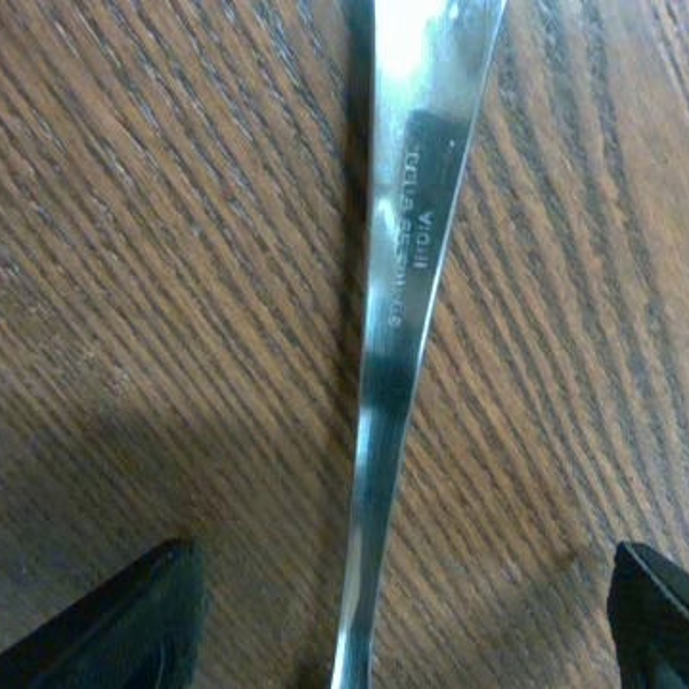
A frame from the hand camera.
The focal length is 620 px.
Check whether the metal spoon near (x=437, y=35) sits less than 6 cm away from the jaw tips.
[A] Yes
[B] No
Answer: B
